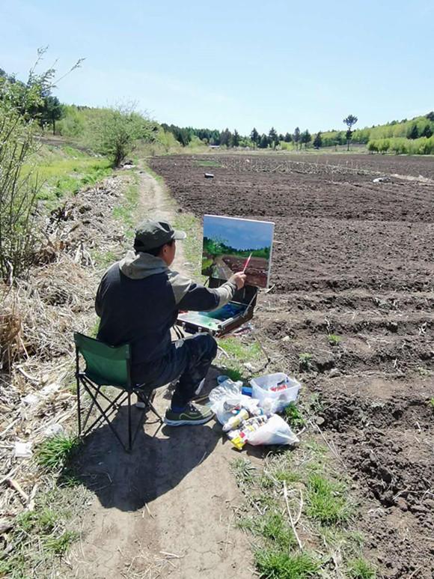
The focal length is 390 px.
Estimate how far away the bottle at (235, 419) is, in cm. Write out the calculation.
Endpoints: (222, 431), (247, 411)
Actual span ≈ 28.2 cm
Apparent span = √((247 − 222)² + (431 − 411)²) = 32 px
Distance = focal length × actual span ÷ apparent span = 390 × 28.2 ÷ 32 = 343.7 cm
